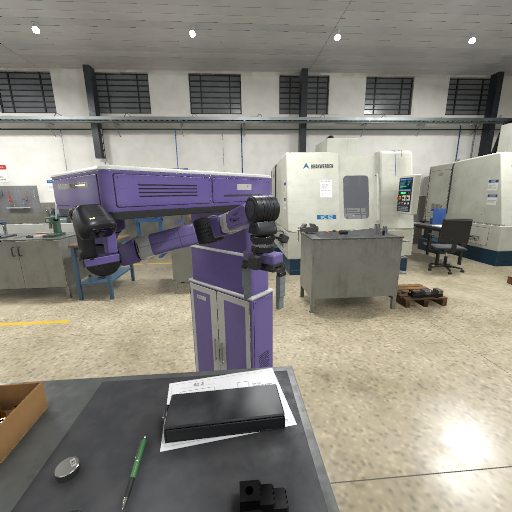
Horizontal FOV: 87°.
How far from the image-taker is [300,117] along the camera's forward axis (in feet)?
20.140

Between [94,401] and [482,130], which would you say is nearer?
[94,401]

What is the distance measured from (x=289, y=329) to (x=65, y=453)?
8.223ft

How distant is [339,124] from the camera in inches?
261.10

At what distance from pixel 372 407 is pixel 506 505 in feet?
2.313

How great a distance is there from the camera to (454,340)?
2.649 meters

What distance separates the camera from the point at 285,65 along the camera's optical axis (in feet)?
19.549

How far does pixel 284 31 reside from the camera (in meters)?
4.710

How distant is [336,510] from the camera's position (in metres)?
0.450

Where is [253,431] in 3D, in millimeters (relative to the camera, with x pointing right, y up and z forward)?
(-5, -386, 594)

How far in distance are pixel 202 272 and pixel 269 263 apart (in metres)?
0.844

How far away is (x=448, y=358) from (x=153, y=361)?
2.598 m

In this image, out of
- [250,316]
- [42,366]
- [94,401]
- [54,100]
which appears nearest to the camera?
[94,401]

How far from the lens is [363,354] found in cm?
244.4

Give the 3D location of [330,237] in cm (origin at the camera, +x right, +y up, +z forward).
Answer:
(86.9, 21.6, 314.5)

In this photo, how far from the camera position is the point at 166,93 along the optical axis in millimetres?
6201

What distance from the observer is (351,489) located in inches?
52.63

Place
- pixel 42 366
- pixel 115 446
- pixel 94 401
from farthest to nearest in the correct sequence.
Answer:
pixel 42 366 → pixel 94 401 → pixel 115 446

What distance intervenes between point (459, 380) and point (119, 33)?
266.14 inches

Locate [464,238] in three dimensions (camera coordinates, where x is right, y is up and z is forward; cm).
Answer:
(351.4, 29.5, 454.5)

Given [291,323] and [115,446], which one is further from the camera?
[291,323]

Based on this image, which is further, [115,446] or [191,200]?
[191,200]

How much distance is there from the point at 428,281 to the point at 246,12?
513.8 cm
